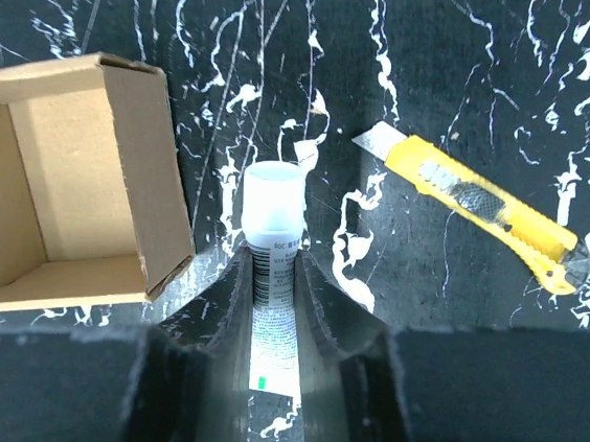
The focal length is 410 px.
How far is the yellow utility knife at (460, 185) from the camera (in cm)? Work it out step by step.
Physical size ~ 14.3 cm
Edges: (378, 122), (585, 281)
Size in the image = sqrt((585 - 378)**2 + (281 - 122)**2) = 261 px
Distance from the camera = focal length * physical size / size in the image = 410 * 14.3 / 261 = 22.5 cm
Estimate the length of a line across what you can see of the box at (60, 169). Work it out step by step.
Physical size ~ 11.2 cm
Edges: (52, 61), (70, 304)
Size in the image = sqrt((70 - 52)**2 + (304 - 61)**2) = 244 px
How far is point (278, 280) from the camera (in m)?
0.137
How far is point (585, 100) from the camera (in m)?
0.217
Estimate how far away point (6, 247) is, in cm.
23.0
